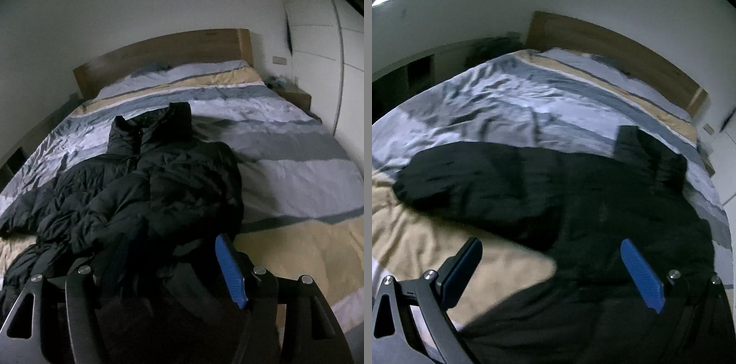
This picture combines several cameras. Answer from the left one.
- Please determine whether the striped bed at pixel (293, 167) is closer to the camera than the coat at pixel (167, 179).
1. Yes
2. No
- 2.
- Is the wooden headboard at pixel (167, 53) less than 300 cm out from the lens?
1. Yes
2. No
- 1.
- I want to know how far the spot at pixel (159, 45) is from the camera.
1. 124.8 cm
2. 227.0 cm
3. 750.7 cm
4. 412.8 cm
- 1.
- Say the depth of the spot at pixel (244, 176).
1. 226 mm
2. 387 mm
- 2.
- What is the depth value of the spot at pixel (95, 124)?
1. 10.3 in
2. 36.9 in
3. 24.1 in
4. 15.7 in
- 2.
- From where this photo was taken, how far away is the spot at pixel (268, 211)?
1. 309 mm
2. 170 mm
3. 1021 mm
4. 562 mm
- 1.
